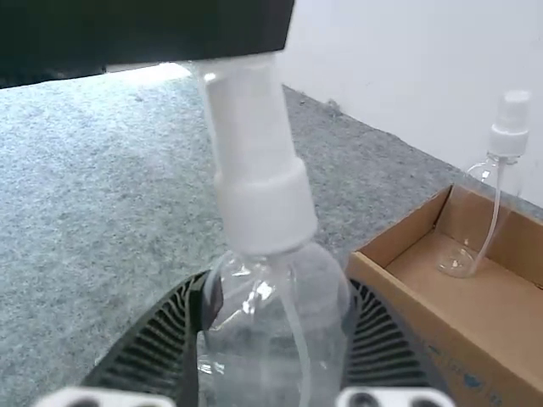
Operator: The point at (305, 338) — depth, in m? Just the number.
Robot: 0.107
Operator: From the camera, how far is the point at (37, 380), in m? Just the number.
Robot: 0.206
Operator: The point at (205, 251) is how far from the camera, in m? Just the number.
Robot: 0.302
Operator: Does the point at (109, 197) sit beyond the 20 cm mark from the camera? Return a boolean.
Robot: true
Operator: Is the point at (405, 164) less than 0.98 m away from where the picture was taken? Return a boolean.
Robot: true
